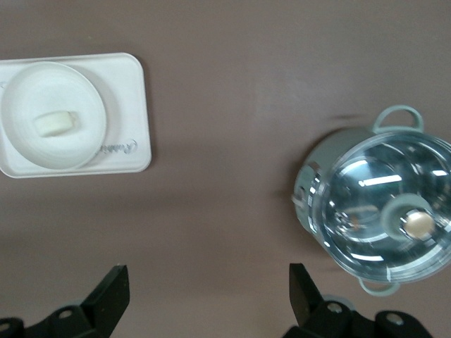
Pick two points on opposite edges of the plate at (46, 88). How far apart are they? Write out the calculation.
True size ≈ 20.5 cm
Edges: (14, 77), (93, 156)
Size in the image = sqrt((93 - 14)^2 + (156 - 77)^2) = 112 px
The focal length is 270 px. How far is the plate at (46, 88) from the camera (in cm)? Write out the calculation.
Depth = focal length * true size / size in the image = 270 * 20.5 / 112 = 49.4 cm
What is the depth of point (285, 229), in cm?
56.1
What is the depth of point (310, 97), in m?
0.511
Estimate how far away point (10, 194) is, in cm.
55.6
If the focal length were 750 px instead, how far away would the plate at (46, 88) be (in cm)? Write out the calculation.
Depth = focal length * true size / size in the image = 750 * 20.5 / 112 = 137.3 cm
